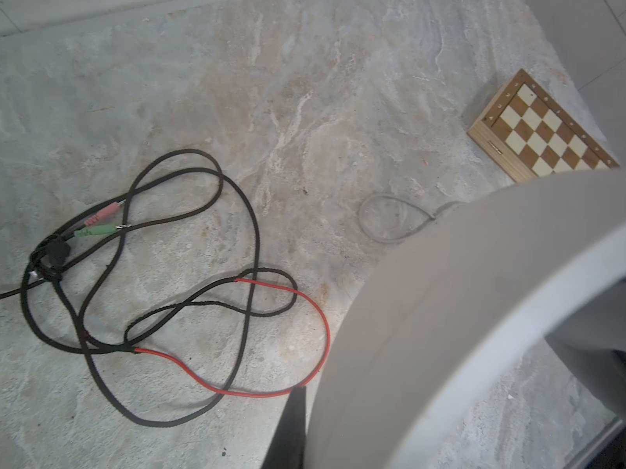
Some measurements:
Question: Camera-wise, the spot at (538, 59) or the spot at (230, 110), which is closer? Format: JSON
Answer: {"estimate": "spot at (230, 110)"}

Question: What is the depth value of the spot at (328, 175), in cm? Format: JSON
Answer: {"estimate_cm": 34}

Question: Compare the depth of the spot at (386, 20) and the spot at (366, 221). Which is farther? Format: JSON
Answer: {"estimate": "spot at (386, 20)"}

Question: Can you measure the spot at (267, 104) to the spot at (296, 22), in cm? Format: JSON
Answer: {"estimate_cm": 13}

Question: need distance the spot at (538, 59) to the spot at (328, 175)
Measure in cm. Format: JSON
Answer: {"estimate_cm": 43}

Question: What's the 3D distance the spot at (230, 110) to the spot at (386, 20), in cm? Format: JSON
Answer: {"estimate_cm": 28}

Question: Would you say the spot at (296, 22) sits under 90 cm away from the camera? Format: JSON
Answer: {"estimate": true}

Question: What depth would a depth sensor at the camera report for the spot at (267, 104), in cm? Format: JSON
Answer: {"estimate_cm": 35}

